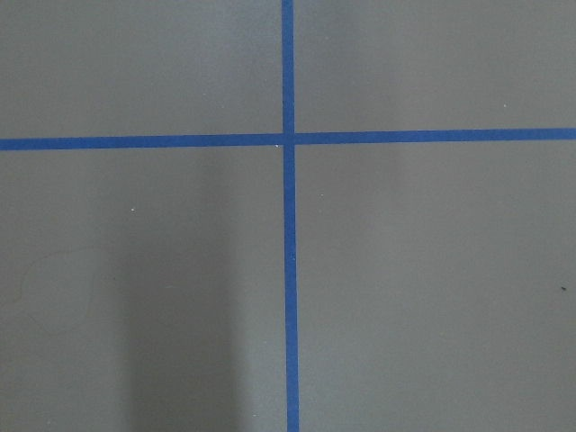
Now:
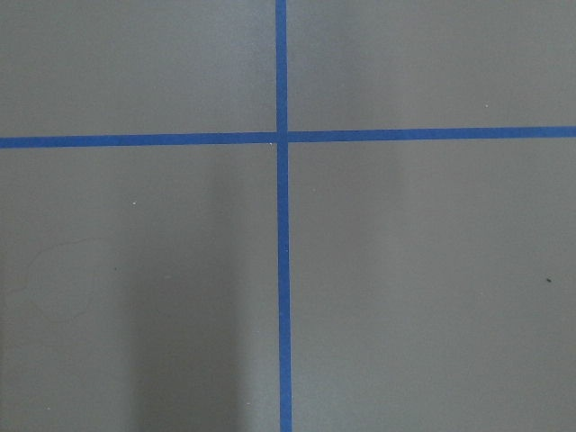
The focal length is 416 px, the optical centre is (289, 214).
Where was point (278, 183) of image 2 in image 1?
[284, 187]
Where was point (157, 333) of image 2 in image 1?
[160, 344]
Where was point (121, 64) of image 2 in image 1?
[115, 59]
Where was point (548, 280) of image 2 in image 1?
[563, 288]
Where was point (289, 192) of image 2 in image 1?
[296, 197]
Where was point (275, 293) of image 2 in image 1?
[282, 303]
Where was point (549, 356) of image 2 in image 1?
[561, 366]
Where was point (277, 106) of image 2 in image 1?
[283, 106]
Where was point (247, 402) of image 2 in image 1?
[253, 414]
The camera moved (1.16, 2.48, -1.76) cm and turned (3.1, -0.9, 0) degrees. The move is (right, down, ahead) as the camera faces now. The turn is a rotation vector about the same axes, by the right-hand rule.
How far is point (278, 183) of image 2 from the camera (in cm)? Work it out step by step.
In image 1: (284, 187)
Lens distortion: small
Corrected for the turn = (284, 187) rotated by (-3.1, 0.9, 0) degrees = (291, 210)
Disparity in y = 210 - 183 = 27 px
Pixels from centre = 210 - 214 = -4 px
Depth = (focal length · move down - pixels from centre · move ahead) / disparity = (416 · 2.48 - (-4) · (-1.76)) / 27 = (1031.68 - 7.04) / 27 = 1024.64 / 27 = 37.9 cm
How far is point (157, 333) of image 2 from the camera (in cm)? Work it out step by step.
In image 1: (160, 344)
Lens distortion: small
Corrected for the turn = (160, 344) rotated by (-3.1, 0.9, 0) degrees = (165, 368)
Disparity in y = 368 - 333 = 35 px
Pixels from centre = 368 - 214 = 154 px
Depth = (focal length · move down - pixels from centre · move ahead) / disparity = (416 · 2.48 - 154 · (-1.76)) / 35 = (1031.68 - (-271.04)) / 35 = 1302.72 / 35 = 37.2 cm
